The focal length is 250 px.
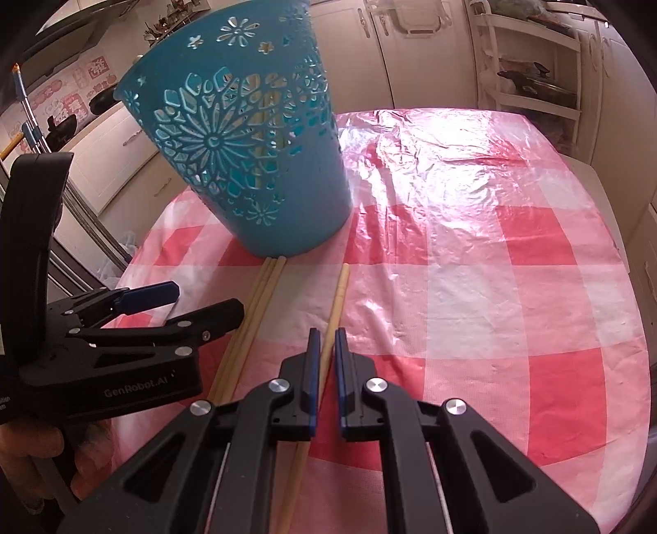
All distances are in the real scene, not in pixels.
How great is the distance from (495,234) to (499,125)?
19.9 cm

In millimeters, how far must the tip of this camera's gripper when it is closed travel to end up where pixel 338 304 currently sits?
26

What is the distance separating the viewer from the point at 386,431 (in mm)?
61

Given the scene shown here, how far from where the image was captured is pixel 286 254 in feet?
0.58

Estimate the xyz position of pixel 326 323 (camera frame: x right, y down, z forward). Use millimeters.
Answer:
(-1, 27, 140)

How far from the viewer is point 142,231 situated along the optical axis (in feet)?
3.24

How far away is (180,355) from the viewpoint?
7.9cm

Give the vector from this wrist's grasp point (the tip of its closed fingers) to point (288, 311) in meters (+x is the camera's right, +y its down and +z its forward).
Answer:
(-0.026, -0.014, 0.023)

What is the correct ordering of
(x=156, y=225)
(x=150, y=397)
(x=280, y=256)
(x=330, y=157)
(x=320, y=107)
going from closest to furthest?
(x=150, y=397)
(x=320, y=107)
(x=330, y=157)
(x=280, y=256)
(x=156, y=225)

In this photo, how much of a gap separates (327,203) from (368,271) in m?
0.05

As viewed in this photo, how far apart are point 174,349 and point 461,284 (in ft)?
0.47

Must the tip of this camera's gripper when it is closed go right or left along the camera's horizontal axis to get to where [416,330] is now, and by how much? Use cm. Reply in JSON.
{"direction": "right", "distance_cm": 4.4}

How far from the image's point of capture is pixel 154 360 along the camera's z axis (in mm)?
73

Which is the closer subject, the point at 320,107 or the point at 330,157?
the point at 320,107

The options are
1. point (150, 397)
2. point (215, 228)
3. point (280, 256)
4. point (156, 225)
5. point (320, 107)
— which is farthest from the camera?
point (156, 225)

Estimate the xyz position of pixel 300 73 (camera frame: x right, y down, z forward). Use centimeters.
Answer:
(-1.4, -9.9, 9.5)

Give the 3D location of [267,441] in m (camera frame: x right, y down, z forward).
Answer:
(-0.017, 0.046, 0.057)

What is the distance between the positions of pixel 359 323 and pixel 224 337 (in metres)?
0.09

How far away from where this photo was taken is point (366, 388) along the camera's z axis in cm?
7.7

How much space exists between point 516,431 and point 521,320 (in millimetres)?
58

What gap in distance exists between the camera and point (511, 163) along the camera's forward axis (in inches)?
6.83

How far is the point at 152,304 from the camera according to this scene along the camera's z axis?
16.5 centimetres

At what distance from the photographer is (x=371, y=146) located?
246mm

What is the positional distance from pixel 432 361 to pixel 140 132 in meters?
1.40

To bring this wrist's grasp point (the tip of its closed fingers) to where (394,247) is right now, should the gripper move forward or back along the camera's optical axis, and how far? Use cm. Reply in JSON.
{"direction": "forward", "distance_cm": 2.8}

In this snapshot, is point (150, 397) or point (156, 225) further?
point (156, 225)

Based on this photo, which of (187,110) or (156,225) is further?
(156,225)
